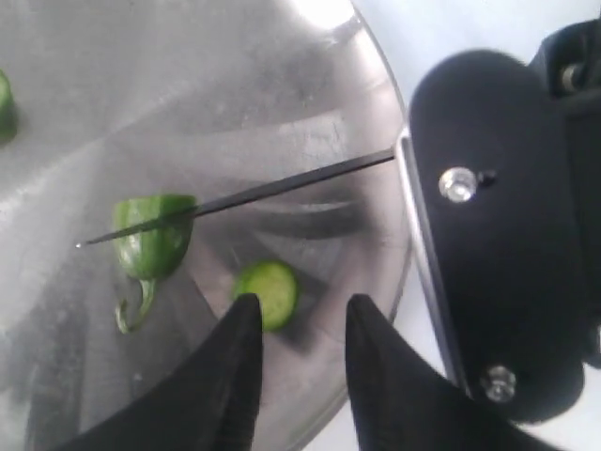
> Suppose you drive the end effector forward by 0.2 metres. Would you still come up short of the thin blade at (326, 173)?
no
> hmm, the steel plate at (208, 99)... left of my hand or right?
The answer is left.
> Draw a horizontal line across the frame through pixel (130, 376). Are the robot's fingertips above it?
Yes.
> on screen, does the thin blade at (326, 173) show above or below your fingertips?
The thin blade at (326, 173) appears above the fingertips in the picture.
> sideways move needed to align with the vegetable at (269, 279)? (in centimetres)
My estimate is 1.3 centimetres left.
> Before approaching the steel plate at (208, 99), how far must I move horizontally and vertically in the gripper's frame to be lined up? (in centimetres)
The gripper should go 4.0 centimetres left and 4.5 centimetres up.
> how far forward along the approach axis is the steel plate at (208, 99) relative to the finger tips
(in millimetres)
97 millimetres in the pointing direction.
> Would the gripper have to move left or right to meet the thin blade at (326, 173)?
Hmm, right.
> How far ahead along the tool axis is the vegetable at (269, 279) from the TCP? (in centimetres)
Estimated 5.1 centimetres.
